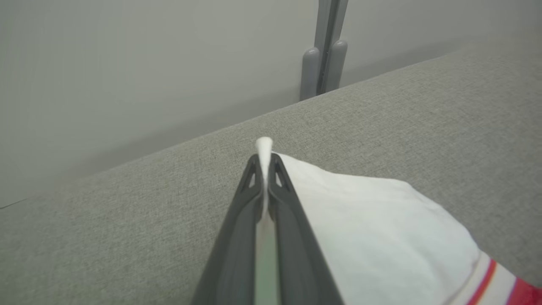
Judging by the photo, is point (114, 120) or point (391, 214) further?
point (114, 120)

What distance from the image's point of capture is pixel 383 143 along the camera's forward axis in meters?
0.172

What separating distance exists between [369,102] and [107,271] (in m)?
0.257

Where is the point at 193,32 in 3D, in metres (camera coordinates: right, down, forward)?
(-0.134, -0.196, 0.355)

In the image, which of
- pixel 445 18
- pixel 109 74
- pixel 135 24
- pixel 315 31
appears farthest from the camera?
pixel 445 18

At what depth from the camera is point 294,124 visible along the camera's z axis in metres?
0.199

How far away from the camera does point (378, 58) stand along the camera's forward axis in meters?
0.534

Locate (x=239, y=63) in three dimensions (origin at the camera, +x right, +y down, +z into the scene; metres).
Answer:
(-0.064, -0.171, 0.428)

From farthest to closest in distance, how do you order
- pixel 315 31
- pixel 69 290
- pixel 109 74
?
pixel 315 31, pixel 109 74, pixel 69 290

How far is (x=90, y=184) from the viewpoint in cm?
18.9

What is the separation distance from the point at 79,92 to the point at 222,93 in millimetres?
268

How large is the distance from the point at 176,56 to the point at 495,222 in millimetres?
460

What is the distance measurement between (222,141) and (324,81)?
405 millimetres

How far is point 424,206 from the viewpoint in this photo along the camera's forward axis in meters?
0.136

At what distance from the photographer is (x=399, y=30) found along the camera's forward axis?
481mm

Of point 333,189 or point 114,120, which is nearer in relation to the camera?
point 333,189

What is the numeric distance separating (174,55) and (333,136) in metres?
0.340

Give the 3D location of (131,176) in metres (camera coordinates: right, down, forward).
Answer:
(-0.127, 0.028, 0.187)

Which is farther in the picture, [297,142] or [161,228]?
[297,142]

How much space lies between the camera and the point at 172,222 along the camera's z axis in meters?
0.154

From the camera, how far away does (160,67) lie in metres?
0.385

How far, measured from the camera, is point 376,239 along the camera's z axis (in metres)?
0.127

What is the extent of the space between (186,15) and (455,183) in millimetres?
405
